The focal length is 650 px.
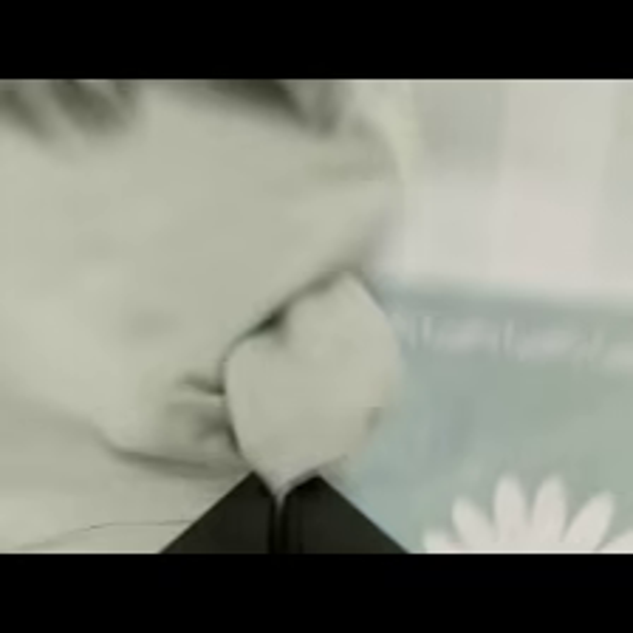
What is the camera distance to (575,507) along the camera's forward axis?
0.968 ft

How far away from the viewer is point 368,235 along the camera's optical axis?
0.956 ft

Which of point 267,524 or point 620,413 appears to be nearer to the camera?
point 267,524

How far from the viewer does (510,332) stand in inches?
11.39

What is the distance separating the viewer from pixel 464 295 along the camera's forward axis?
11.45 inches

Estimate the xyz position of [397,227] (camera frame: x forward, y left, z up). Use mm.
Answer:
(291, -55, 57)

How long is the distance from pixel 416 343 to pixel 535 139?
0.099m

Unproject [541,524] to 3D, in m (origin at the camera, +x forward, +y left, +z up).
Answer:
(0.300, -0.123, -0.079)

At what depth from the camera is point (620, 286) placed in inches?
10.76

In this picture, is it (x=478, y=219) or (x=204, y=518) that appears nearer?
(x=204, y=518)

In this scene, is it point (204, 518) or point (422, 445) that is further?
point (422, 445)

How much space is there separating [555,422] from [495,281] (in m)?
0.069

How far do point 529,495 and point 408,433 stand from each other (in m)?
0.061

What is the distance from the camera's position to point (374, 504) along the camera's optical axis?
31.9 cm

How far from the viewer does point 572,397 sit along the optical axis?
28.8 cm

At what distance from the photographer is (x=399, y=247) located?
293mm

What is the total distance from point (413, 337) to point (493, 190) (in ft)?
0.238

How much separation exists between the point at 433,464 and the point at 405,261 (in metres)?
0.098

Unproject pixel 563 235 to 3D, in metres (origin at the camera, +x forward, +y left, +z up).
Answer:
(0.274, -0.122, 0.050)

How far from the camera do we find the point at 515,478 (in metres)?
0.300
